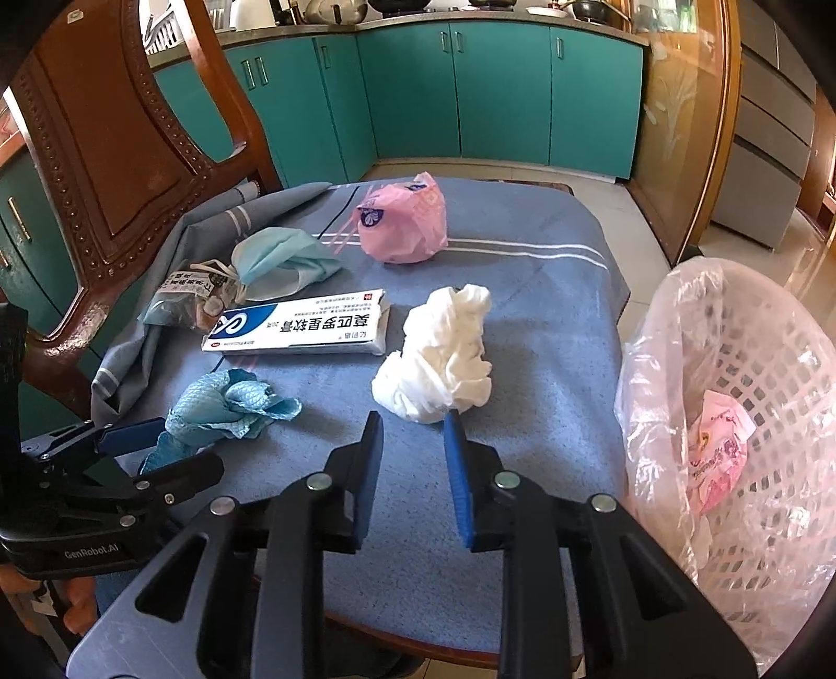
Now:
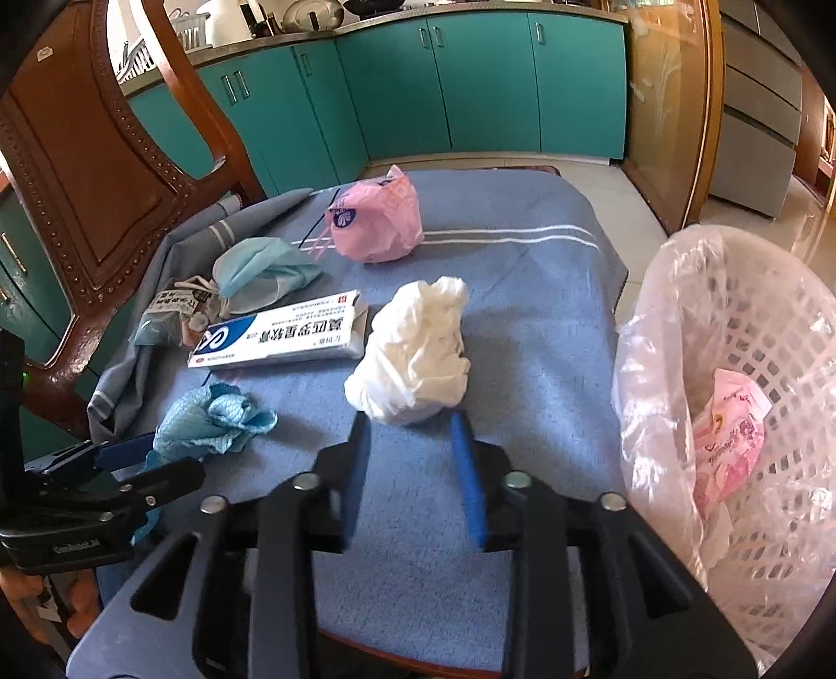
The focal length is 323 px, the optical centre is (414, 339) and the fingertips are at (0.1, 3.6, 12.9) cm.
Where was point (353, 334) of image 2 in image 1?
[378, 331]
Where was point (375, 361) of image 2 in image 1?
[414, 363]
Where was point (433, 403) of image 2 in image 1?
[467, 403]
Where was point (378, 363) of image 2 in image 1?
[418, 364]
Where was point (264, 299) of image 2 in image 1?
[283, 288]
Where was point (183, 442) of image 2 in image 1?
[199, 425]
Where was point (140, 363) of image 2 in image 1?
[148, 343]
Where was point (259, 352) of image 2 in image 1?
[281, 341]
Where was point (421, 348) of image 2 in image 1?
[455, 352]
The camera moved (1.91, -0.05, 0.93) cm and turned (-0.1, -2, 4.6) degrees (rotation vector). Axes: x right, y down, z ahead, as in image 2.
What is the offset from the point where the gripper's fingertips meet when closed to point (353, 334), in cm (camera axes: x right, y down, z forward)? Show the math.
In image 1: (378, 331)
Lens distortion: small
With the camera's turn undone = (378, 331) rotated by (0.1, 2, -4.6) degrees = (389, 333)
Shift in x = 389 − 353 = 36 px
Pixels from centre = 389 − 414 = -25 px
Depth = (focal length × move right − pixels from centre × move ahead) ÷ shift = (323 × 1.91 − (-25) × 0.93) ÷ 36 = (616.93 − (-23.25)) ÷ 36 = 640.18 ÷ 36 = 17.8 cm
Right of the camera = (x − centre x) × depth ÷ focal length = (353 − 414) × 17.8 ÷ 323 = -3.4 cm
Down from the camera = (y − centre y) × depth ÷ focal length = (334 − 339) × 17.8 ÷ 323 = -0.3 cm
From the fingertips = (right, down, depth) − fingertips = (-3.4, -0.3, 17.8) − (0.1, 3.6, 12.9) = (-3.5, -3.9, 4.9) cm
Between the fingers? no
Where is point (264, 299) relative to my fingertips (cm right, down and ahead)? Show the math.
In image 1: (283, 288)
Lens distortion: too large to triangulate
Depth ≈ 22.6 cm
Right of the camera ≈ -11.4 cm
Down from the camera ≈ -3.1 cm
From the fingertips = (right, down, depth) − fingertips = (-11.4, -3.1, 22.6) − (0.1, 3.6, 12.9) = (-11.5, -6.7, 9.7) cm
Between the fingers? no
